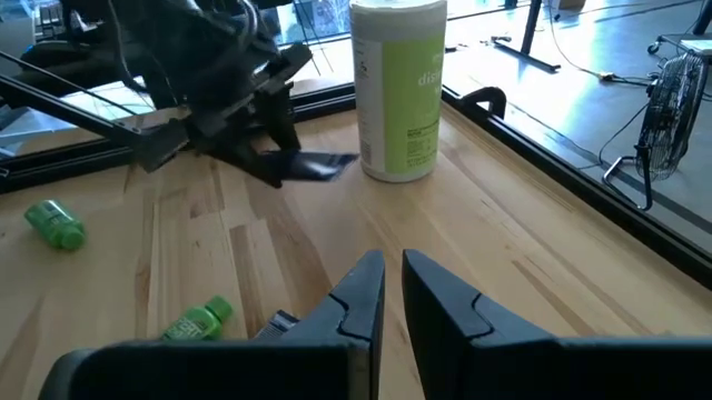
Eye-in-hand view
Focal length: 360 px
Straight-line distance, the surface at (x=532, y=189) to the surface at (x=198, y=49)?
Somewhere around 40.0 cm.
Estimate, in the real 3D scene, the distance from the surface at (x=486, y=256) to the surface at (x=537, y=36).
Approximately 365.2 cm.
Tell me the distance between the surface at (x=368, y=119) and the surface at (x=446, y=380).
Somewhere around 38.8 cm.
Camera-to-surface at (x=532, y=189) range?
Estimated at 45.4 cm.
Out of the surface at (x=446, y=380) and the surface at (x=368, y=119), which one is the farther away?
I'd go with the surface at (x=368, y=119).
